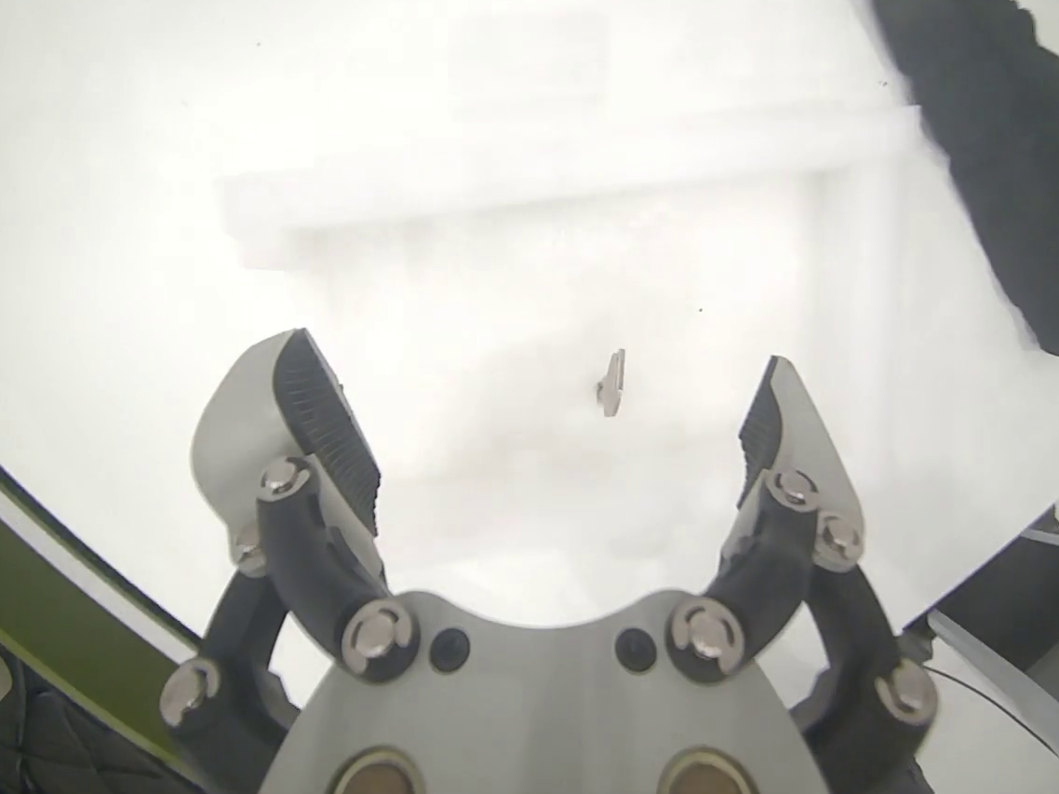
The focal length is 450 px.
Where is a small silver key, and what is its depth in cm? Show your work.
Location: (612, 380)
Opposite edges: (606, 416), (613, 353)
Size in the image = sqrt((613 - 606)^2 + (416 - 353)^2) = 63 px
Actual size: about 2.9 cm
Distance = focal length * actual size / size in the image = 450 * 2.9 / 63 = 20.7 cm
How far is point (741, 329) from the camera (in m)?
0.20
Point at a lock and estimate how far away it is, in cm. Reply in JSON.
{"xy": [1010, 131], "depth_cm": 18.2}
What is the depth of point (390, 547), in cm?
21.8
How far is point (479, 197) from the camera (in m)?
0.19
